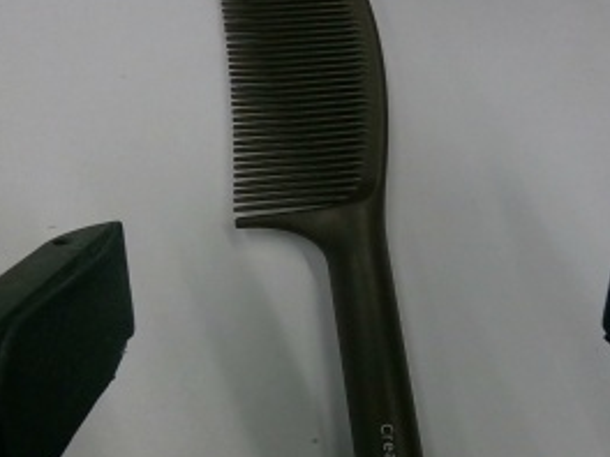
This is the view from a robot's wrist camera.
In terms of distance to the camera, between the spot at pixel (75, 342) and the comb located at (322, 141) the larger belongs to the comb located at (322, 141).
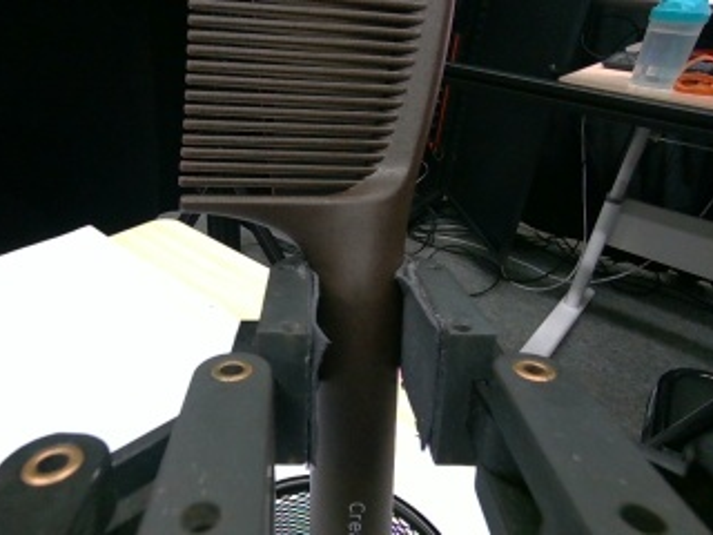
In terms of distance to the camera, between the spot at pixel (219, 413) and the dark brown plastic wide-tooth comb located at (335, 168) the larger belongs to the dark brown plastic wide-tooth comb located at (335, 168).
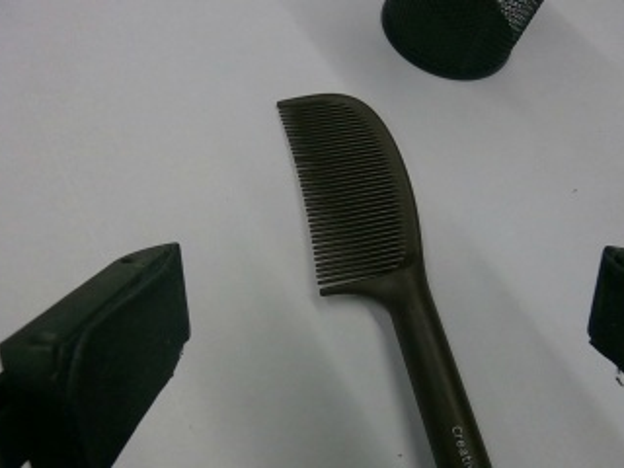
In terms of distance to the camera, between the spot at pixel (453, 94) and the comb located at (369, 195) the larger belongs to the spot at pixel (453, 94).
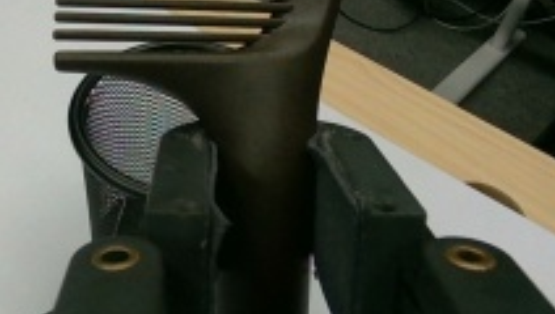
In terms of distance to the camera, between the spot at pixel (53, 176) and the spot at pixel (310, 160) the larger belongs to the spot at pixel (53, 176).
